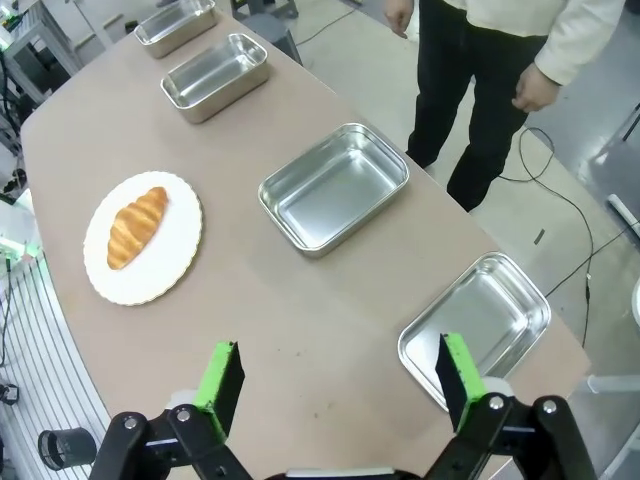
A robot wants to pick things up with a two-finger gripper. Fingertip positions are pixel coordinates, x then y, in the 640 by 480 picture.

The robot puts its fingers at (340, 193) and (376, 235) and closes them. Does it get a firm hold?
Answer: Yes

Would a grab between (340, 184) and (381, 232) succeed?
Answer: Yes

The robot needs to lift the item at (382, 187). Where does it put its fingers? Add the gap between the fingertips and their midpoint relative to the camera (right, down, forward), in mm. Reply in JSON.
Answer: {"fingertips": [[346, 205], [370, 231]], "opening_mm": 49, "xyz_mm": [50, -38, 480]}

